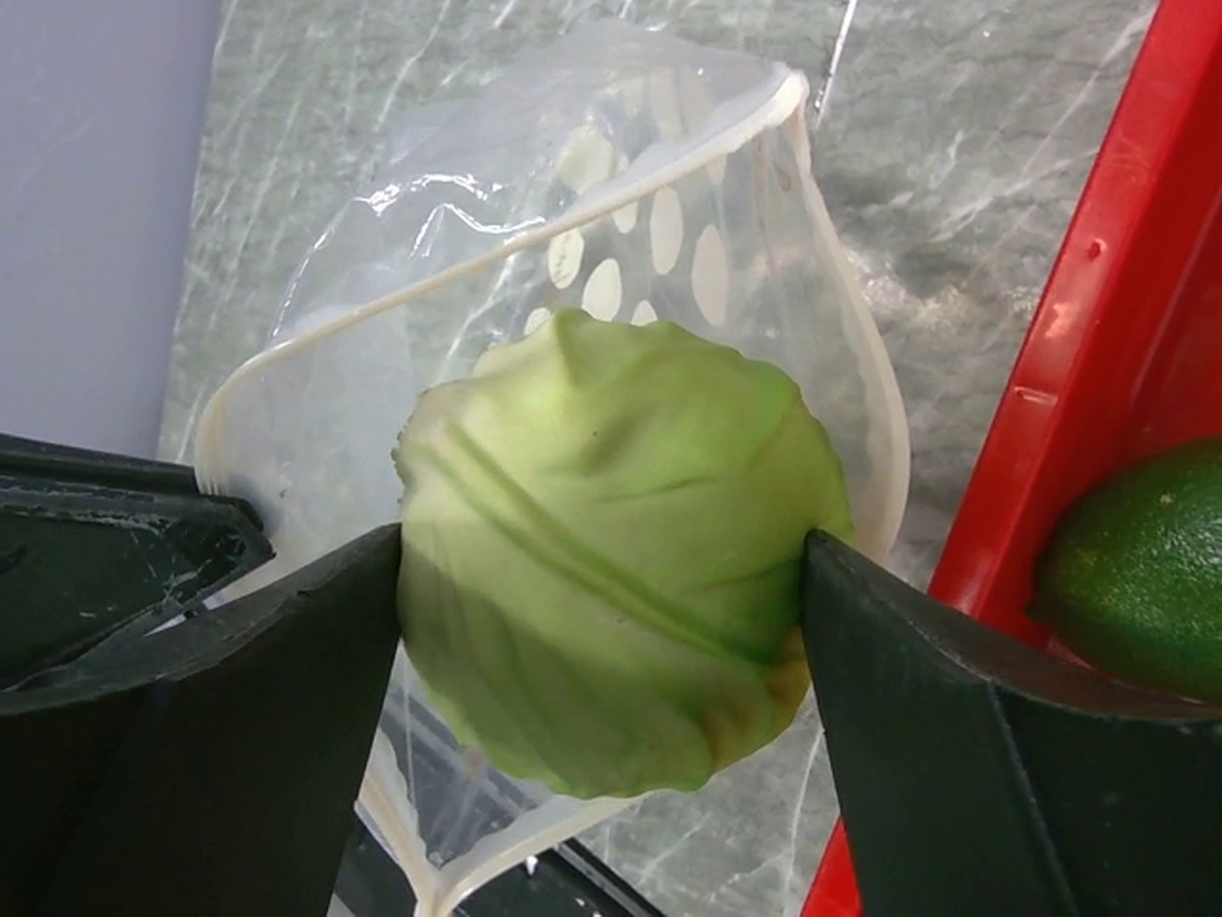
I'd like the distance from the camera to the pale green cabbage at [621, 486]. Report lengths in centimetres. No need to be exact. around 13 cm
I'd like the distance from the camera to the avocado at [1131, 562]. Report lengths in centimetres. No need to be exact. around 18 cm
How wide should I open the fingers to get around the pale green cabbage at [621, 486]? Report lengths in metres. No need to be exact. around 0.07 m
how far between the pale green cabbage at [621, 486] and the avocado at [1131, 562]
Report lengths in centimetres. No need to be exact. around 13 cm
